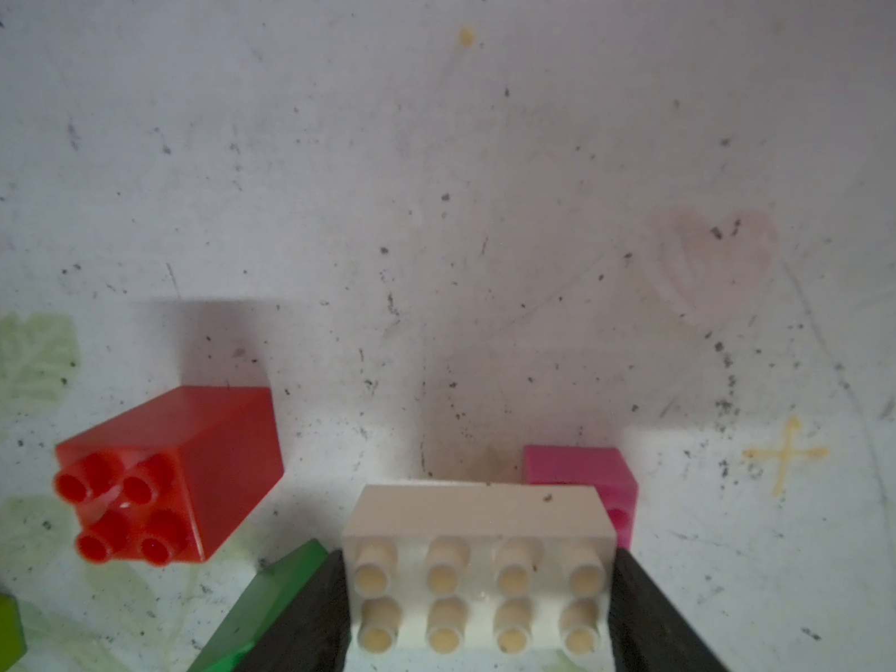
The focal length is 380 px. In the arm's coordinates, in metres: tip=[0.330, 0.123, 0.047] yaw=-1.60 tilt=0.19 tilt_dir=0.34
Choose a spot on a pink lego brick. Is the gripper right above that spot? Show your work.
Pink lego brick: at (555, 465)
Spot straight below the gripper: (482, 565)
Gap right in the picture ≈ 0.021 m
Gap up in the picture ≈ 0.011 m
Picture right, in the arm's axes = (cos(yaw), sin(yaw)) = (cos(-1.60), sin(-1.60)) = (-0.029, -1.000)
Picture up, in the arm's axes = (-sin(yaw), cos(yaw)) = (1.000, -0.029)
Move = gap right × picture right + gap up × picture up = 0.021 × (-0.029, -1.000) + 0.011 × (1.000, -0.029) = (0.010, -0.021) m
New position = tip + move = (0.330, 0.123) + (0.010, -0.021) = (0.340, 0.102) m
Distance to move = √(0.010² + (-0.021)²) = 0.023 m
Lined up (within 0.02 m)? 0.023 ≥ 0.02, so no
